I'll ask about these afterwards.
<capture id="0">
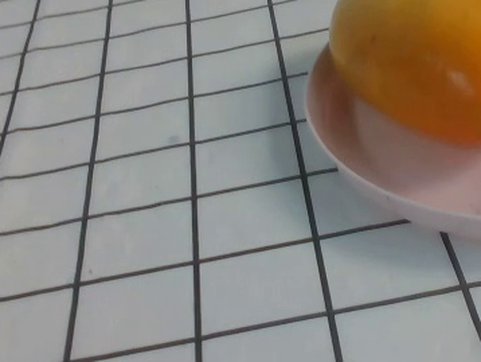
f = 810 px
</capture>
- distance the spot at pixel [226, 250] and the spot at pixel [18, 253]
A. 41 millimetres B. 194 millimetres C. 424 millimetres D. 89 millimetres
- D
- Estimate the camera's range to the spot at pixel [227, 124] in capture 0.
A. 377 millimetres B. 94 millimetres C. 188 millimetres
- A
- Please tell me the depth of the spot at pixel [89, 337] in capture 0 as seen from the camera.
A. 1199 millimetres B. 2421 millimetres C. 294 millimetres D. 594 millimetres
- C
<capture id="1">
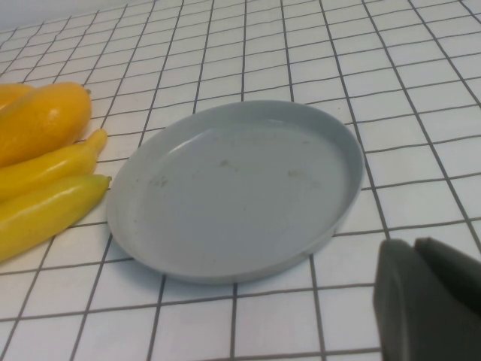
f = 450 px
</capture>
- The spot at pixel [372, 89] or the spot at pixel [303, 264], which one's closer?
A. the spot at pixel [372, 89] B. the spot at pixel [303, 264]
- B
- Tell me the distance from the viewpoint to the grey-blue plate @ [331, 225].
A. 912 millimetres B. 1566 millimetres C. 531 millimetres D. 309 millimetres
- D
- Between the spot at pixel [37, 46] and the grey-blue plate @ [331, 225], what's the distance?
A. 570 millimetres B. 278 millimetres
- A
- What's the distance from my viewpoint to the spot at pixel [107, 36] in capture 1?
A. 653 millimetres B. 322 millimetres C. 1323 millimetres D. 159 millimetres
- A
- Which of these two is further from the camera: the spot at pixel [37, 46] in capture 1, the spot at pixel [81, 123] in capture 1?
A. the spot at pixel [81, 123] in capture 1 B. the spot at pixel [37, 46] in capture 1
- B
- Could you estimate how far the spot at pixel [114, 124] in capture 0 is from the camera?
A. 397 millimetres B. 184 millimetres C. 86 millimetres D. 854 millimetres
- A
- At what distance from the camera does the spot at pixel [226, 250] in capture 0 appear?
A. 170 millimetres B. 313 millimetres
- B
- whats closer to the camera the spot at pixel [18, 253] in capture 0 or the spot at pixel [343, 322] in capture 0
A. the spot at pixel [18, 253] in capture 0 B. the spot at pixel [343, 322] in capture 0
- B
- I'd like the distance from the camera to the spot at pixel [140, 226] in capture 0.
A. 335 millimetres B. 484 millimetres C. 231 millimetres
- A
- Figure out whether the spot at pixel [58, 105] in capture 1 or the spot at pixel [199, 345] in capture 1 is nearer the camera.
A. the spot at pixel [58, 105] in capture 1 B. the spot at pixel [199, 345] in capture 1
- B
